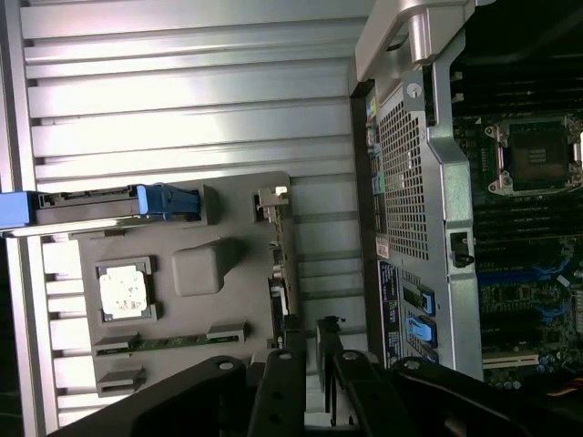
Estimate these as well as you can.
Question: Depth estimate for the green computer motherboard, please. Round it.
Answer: Approx. 35cm

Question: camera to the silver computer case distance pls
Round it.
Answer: Approx. 30cm

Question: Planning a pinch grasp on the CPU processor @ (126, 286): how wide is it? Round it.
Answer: Approx. 5cm

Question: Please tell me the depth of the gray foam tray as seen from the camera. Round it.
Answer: Approx. 37cm

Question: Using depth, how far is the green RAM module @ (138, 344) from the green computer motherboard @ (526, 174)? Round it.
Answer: Approx. 42cm

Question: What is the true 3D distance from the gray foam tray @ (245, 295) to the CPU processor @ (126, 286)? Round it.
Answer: Approx. 12cm

